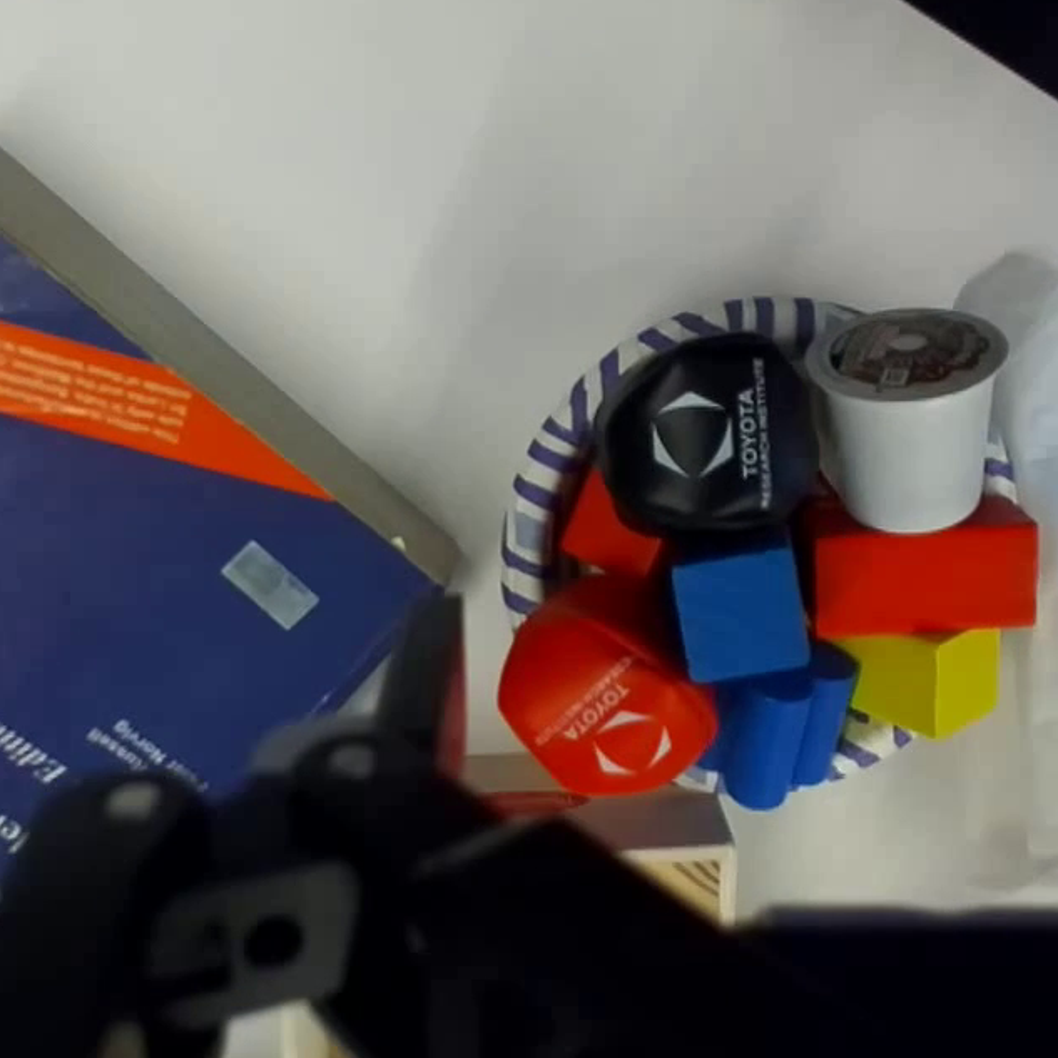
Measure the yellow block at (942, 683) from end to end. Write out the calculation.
Real size ≈ 3.9 cm
Endpoints: (856, 689), (996, 680)
Apparent size = √((996 - 856)² + (689 - 680)²) = 140 px
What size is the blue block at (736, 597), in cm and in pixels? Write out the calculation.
Real size ≈ 3.6 cm
Endpoints: (726, 537), (749, 675)
Apparent size = √((749 - 726)² + (675 - 537)²) = 140 px
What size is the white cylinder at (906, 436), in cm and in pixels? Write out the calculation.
Real size ≈ 6.1 cm
Endpoints: (906, 310), (906, 532)
Apparent size = 532 - 310 = 222 px
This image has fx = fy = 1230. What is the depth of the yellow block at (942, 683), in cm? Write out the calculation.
Distance from the camera = focal length × real size / apparent size = 1230 × 3.9 / 140 = 34.3 cm
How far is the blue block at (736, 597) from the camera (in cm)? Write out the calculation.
Distance from the camera = focal length × real size / apparent size = 1230 × 3.6 / 140 = 31.6 cm
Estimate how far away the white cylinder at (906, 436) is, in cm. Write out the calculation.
Distance from the camera = focal length × real size / apparent size = 1230 × 6.1 / 222 = 33.8 cm
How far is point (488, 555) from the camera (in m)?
0.39
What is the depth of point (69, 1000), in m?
0.09
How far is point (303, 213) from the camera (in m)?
0.35
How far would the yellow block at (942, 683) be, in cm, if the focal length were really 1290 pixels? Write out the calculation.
Distance from the camera = focal length × real size / apparent size = 1290 × 3.9 / 140 = 35.9 cm
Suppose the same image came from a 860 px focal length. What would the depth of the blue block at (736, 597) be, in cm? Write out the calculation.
Distance from the camera = focal length × real size / apparent size = 860 × 3.6 / 140 = 22.1 cm
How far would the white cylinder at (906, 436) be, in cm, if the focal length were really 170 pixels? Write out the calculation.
Distance from the camera = focal length × real size / apparent size = 170 × 6.1 / 222 = 4.7 cm
